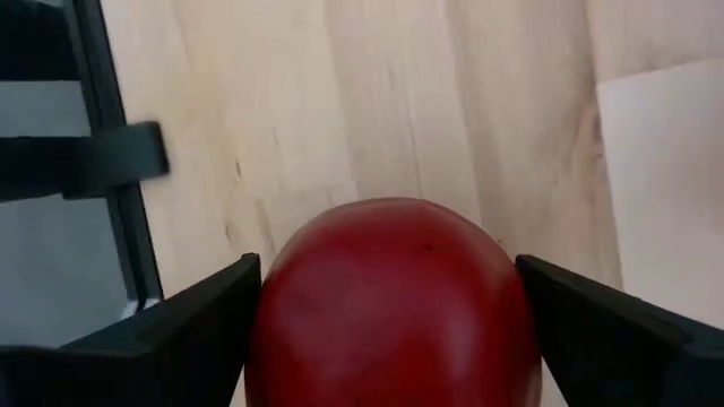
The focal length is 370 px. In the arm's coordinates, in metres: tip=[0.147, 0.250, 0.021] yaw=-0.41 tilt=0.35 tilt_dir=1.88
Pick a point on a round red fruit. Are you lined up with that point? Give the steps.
Round red fruit: at (389, 305)
Where the gripper would land: (394, 267)
Error right in the picture ≈ 0.005 m
Error up in the picture ≈ 0.002 m
Picture right, in the arm's axes = (cos(yaw), sin(yaw)) = (cos(-0.41), sin(-0.41)) = (0.917, -0.399)
Picture up, in the arm's axes = (-sin(yaw), cos(yaw)) = (0.399, 0.917)
Move = error right × picture right + error up × picture up = 0.005 × (0.917, -0.399) + 0.002 × (0.399, 0.917) = (0.005, 0.000) m
Goal = tip + move = (0.147, 0.250) + (0.005, 0.000) = (0.152, 0.250) m
Length of the move = √(0.005² + 0.000²) = 0.005 m
Lined up (within 0.02 m)? 0.005 < 0.02, so yes
